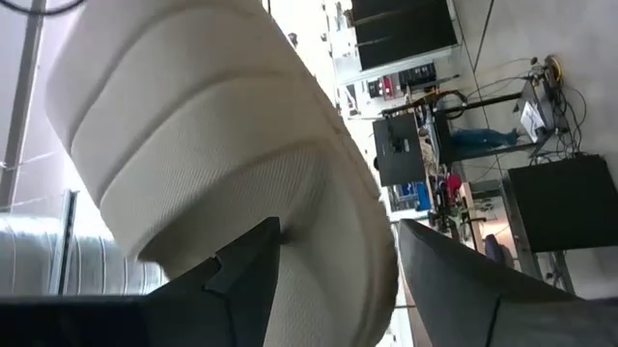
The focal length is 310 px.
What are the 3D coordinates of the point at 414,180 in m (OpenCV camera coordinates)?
(0.952, 0.040, 2.897)

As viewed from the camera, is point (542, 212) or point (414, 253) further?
point (542, 212)

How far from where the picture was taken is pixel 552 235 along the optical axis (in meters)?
1.96

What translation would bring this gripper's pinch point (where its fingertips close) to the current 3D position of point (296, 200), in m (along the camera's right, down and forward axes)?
(-0.015, -0.011, 0.002)

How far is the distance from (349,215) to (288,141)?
33mm

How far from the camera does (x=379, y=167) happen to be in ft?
9.94

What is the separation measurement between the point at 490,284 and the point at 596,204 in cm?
253.9

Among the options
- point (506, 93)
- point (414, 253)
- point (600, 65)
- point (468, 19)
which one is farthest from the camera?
point (468, 19)

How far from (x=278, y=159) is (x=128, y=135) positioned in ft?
0.22

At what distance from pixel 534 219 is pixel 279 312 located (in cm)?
240.0

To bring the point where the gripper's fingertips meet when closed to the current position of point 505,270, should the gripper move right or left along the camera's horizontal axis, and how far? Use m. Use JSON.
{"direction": "right", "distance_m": 0.032}

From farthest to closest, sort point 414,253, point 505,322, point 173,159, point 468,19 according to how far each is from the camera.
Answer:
1. point 468,19
2. point 173,159
3. point 414,253
4. point 505,322

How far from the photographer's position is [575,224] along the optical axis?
1.93 meters

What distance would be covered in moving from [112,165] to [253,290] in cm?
9.7

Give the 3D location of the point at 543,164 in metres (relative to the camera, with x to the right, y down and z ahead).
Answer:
(1.553, -0.082, 2.081)

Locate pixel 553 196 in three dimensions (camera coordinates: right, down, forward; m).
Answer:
(1.569, 0.128, 2.008)

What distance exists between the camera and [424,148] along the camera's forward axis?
295.3 centimetres

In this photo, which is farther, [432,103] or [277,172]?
[432,103]

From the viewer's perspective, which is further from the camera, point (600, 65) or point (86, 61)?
point (600, 65)

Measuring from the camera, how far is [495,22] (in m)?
3.28

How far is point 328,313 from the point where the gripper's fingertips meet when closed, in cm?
3.2

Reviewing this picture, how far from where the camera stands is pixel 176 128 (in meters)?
0.12

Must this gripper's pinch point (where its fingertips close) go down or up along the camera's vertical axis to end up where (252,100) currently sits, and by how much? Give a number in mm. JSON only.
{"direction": "up", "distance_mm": 47}

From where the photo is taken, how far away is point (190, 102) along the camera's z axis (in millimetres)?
118

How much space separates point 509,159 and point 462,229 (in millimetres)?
970

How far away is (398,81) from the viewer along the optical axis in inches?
216.65

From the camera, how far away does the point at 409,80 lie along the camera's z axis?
5.48 metres
